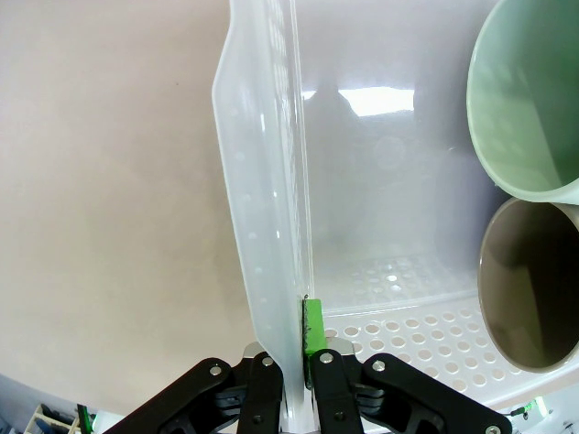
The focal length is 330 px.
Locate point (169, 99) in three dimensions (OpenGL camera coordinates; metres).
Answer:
(-0.059, 0.057, -0.147)

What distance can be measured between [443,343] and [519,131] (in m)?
0.123

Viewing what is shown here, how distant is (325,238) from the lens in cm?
18.0

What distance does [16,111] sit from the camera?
146mm

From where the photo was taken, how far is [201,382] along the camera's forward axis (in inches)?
3.51

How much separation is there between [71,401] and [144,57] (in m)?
0.379

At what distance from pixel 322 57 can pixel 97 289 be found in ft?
0.671

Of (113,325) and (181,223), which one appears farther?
(113,325)

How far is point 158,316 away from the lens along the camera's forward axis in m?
0.210

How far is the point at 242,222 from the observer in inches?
3.04

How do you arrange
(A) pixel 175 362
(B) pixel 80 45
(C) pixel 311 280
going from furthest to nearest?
(A) pixel 175 362 > (C) pixel 311 280 > (B) pixel 80 45

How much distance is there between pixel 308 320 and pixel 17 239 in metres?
0.221

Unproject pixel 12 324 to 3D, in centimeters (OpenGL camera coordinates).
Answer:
(-27.5, -10.6, -23.3)

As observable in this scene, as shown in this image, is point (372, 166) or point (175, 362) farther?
point (175, 362)

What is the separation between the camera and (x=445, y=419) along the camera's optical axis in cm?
7.1

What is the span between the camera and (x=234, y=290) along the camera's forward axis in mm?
197

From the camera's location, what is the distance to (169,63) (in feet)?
0.458

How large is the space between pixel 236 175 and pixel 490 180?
0.155 metres

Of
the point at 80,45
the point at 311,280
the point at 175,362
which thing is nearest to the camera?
the point at 80,45

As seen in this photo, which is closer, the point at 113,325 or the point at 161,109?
the point at 161,109

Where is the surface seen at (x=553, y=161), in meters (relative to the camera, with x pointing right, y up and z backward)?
(0.147, 0.031, -0.141)

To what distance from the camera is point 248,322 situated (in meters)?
0.209
